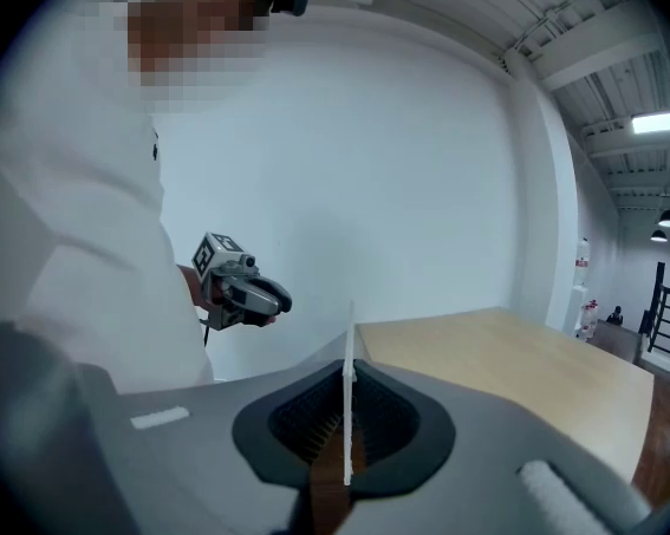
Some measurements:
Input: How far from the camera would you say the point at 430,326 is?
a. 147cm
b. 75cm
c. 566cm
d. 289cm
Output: b
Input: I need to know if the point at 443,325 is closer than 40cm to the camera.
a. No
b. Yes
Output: a
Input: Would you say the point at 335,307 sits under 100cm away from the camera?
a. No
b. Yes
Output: b
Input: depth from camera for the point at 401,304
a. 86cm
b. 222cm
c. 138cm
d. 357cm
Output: a
